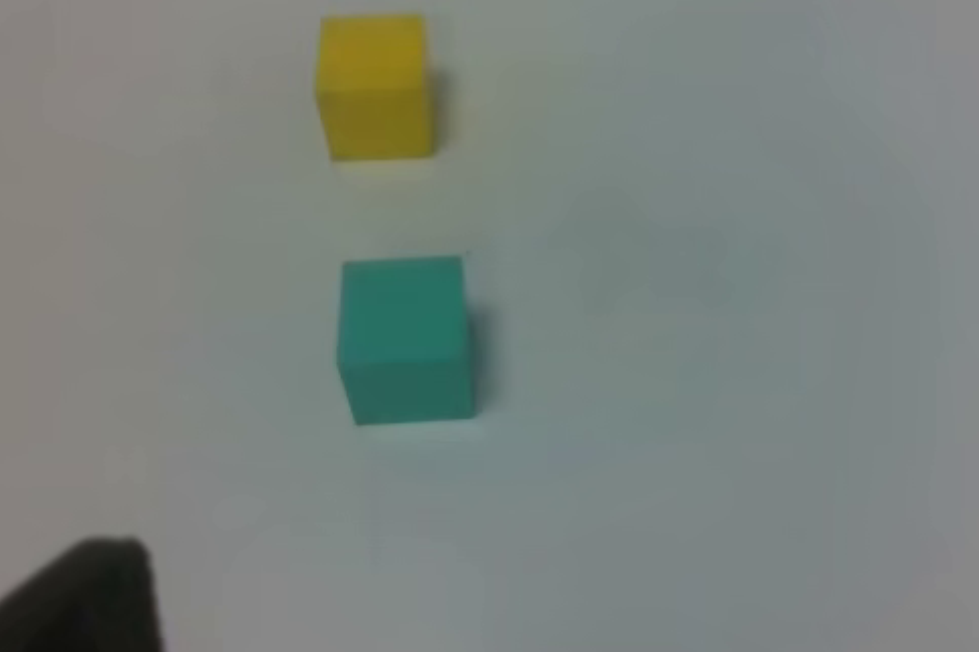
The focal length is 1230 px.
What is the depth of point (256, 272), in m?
0.44
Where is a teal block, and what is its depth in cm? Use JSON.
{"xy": [402, 339], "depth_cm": 37.3}
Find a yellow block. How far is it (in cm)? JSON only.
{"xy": [380, 90], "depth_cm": 44.9}
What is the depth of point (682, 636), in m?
0.36
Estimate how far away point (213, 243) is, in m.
0.45
